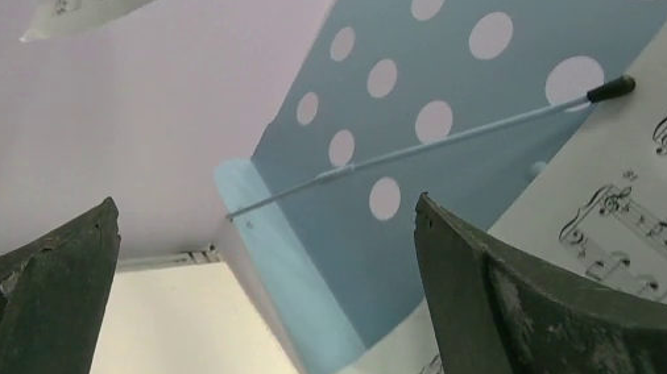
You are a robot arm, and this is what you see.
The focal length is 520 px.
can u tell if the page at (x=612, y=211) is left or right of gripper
Right

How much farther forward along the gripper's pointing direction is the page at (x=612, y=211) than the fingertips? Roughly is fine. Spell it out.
Seven millimetres

